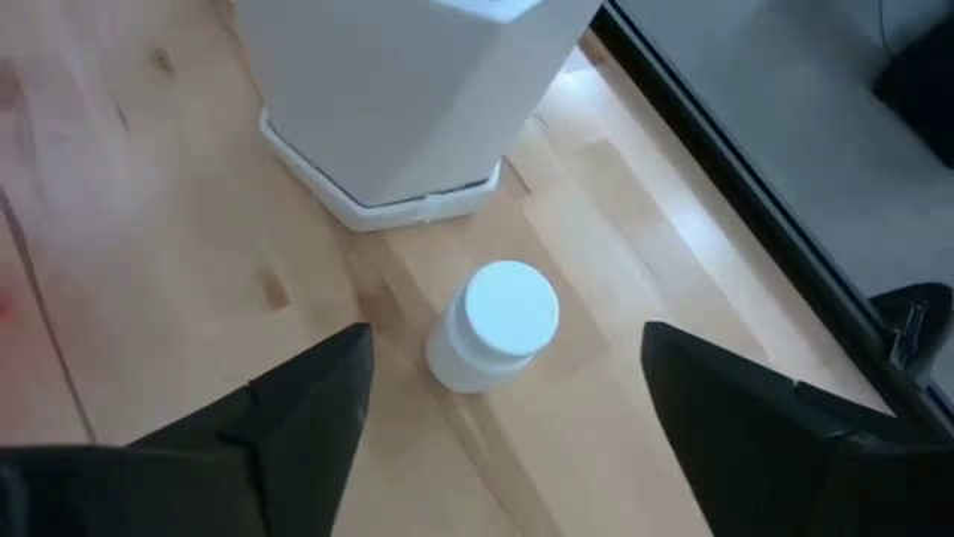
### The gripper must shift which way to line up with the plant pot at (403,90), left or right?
left

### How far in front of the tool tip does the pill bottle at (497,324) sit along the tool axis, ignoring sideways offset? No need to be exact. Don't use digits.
six centimetres

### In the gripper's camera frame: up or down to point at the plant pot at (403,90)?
up

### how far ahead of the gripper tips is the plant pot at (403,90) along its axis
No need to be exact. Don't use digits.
seven centimetres

